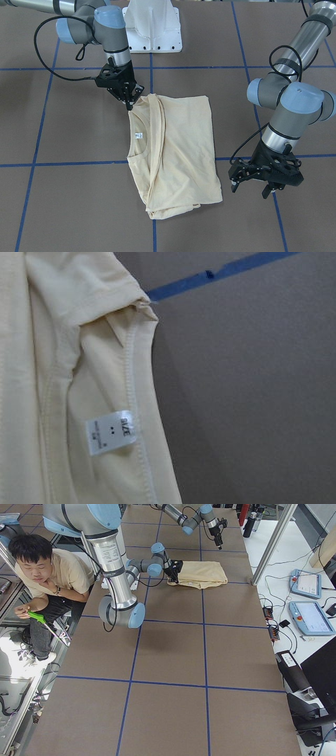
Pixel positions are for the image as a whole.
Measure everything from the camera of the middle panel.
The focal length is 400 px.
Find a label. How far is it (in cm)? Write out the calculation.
Position in the image: (112, 431)
Edge pixels: (105, 415), (115, 449)
Size in the image = sqrt((115 - 105)**2 + (449 - 415)**2) = 35 px
Real size ~ 2.1 cm
Distance = focal length * real size / size in the image = 400 * 2.1 / 35 = 24.0 cm
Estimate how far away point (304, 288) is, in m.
0.24
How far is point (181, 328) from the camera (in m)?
0.25
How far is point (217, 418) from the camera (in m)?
0.22
